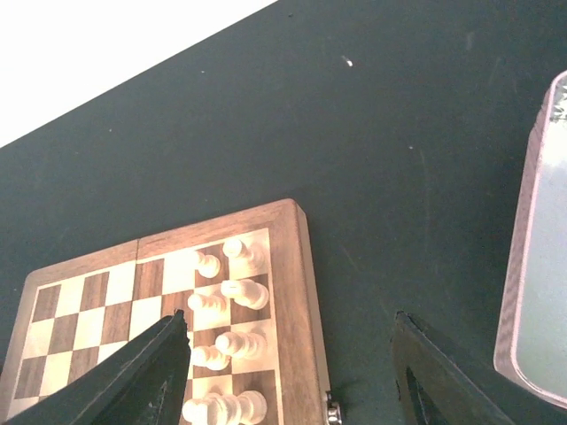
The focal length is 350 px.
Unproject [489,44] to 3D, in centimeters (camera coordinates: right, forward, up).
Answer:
(16.6, 27.1, 13.3)

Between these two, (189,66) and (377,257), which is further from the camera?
(189,66)

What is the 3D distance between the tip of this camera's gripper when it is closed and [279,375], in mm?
129

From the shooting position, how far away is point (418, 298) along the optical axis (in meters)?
0.22

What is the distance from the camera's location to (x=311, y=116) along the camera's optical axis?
311mm

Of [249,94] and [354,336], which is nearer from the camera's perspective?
[354,336]

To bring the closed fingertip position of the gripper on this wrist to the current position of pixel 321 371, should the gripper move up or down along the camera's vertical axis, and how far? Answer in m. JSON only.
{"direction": "down", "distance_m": 0.061}

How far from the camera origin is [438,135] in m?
0.26

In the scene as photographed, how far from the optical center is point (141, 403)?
2.70 inches

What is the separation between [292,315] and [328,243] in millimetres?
63

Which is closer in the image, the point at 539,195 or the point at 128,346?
the point at 128,346

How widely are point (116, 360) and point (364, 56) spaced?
32.2 centimetres

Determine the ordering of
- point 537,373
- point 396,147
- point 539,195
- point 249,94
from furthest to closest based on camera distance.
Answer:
point 249,94
point 396,147
point 539,195
point 537,373

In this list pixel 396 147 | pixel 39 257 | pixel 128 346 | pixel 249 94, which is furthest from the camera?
pixel 39 257

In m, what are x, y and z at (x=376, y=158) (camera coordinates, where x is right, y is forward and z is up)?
(0.075, 0.268, 0.043)

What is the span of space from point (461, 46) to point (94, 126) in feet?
1.41

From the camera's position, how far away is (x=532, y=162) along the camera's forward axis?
19.1 cm

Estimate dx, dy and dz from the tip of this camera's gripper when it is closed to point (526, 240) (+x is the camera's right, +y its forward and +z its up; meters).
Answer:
(0.115, 0.068, 0.020)

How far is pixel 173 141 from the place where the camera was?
0.37 meters

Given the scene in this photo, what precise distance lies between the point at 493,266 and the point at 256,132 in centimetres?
22.3

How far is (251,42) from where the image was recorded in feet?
1.29

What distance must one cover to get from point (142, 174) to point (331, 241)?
0.747 ft

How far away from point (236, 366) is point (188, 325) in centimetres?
4.9

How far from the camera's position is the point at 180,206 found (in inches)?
12.96

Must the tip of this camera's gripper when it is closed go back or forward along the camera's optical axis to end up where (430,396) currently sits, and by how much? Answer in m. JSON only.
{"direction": "back", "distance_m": 0.021}

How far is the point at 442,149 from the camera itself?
250 mm

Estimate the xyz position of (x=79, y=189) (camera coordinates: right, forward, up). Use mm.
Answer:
(-238, 407, 29)
